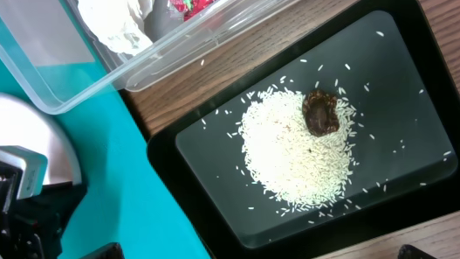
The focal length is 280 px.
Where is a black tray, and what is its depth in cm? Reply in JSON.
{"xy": [257, 241], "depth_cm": 34.2}
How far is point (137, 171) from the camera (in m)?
0.351
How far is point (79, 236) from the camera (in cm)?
41.7
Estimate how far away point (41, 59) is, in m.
0.232
